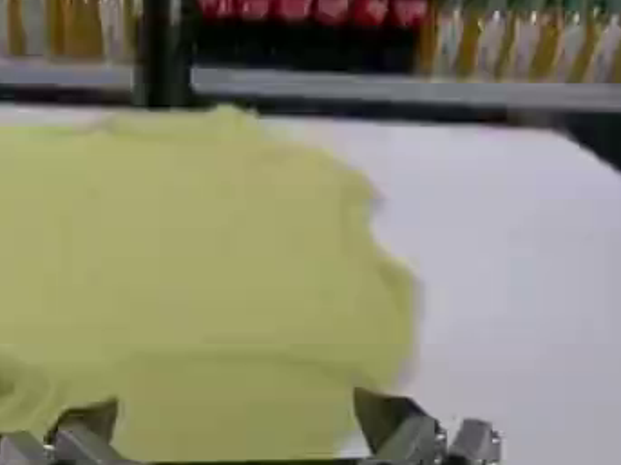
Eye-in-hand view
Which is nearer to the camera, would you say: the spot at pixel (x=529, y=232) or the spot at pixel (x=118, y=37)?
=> the spot at pixel (x=529, y=232)
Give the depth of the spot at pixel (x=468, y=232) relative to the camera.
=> 41.4 cm
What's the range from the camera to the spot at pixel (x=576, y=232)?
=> 43.0 cm
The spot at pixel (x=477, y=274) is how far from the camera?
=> 37.1 cm
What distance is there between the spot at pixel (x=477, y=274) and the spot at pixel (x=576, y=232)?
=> 10.1 cm
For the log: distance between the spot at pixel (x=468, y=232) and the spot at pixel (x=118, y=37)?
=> 82.3 cm
